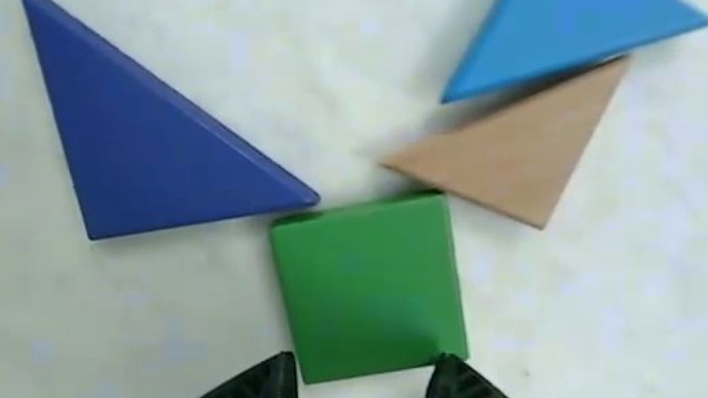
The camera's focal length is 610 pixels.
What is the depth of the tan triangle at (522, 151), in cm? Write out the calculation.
Physical size ~ 2.2 cm
Endpoints: (504, 106), (550, 217)
Apparent size = sqrt((550 - 504)**2 + (217 - 106)**2) = 120 px
Depth = focal length * physical size / apparent size = 610 * 2.2 / 120 = 11.2 cm
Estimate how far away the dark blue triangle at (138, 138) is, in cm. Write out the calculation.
Physical size ~ 3.2 cm
Endpoints: (82, 218), (174, 89)
Apparent size = sqrt((174 - 82)**2 + (218 - 89)**2) = 158 px
Depth = focal length * physical size / apparent size = 610 * 3.2 / 158 = 12.4 cm
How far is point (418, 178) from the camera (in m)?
0.116
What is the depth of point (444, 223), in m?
0.117
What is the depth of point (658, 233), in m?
0.123
